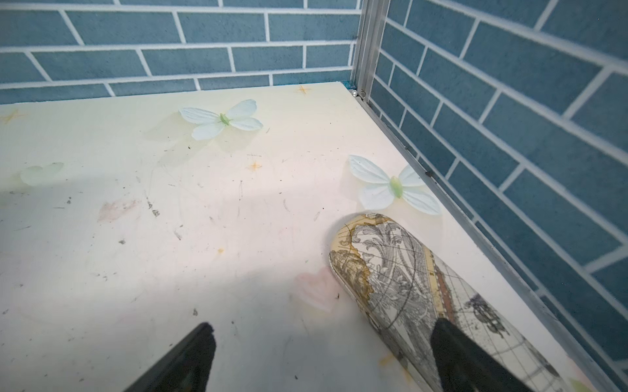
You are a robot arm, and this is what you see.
- How far away from the viewer does the spot at pixel (x=371, y=367) sit in centimetres? Number only.
= 14.3
- How far from the camera would you say the spot at pixel (x=478, y=181) is in centimetres? Number only.
= 26.9
- Determine the distance from the spot at pixel (x=429, y=37) to the spot at pixel (x=437, y=315). (Unit: centimetres) Number only.
= 32.4
- Give me the range from the camera to the spot at pixel (x=355, y=115). (Unit: centimetres) Number only.
= 34.1
- How far would I have to move to get from the spot at pixel (x=478, y=181) to the spot at pixel (x=262, y=167) in a straight line in centimetres? Number only.
= 25.9
